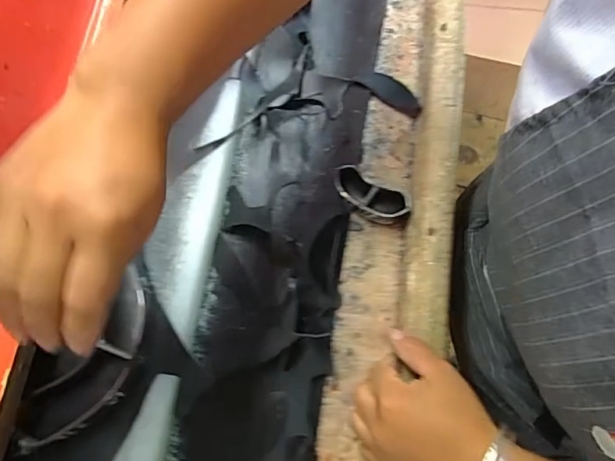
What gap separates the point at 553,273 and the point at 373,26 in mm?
405

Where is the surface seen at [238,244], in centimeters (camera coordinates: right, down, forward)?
(-7.2, 1.5, 49.7)

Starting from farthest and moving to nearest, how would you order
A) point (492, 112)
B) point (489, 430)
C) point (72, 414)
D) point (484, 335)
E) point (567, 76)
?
1. point (492, 112)
2. point (484, 335)
3. point (72, 414)
4. point (489, 430)
5. point (567, 76)

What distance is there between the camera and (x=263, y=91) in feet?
1.764

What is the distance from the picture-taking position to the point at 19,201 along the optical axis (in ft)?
0.755

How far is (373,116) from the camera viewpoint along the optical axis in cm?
51.1

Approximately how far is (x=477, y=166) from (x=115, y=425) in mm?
1251

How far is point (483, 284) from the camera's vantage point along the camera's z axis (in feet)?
1.559

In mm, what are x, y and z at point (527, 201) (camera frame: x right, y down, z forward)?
(119, -15, 250)

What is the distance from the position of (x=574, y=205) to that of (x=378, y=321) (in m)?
0.249

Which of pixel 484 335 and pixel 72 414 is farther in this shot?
pixel 484 335

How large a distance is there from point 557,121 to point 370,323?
0.268m

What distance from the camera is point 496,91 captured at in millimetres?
1448

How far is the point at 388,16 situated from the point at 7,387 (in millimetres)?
523

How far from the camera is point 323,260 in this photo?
46.1 centimetres

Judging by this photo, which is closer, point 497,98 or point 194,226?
point 194,226

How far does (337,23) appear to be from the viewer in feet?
1.817

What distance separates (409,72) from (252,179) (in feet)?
0.692

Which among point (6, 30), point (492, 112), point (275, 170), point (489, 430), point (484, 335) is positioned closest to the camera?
point (489, 430)

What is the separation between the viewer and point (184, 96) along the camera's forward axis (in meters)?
0.280

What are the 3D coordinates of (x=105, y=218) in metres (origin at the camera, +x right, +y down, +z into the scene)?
(-0.099, -0.006, 0.234)

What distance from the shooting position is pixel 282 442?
424mm

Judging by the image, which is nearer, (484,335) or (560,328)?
(560,328)
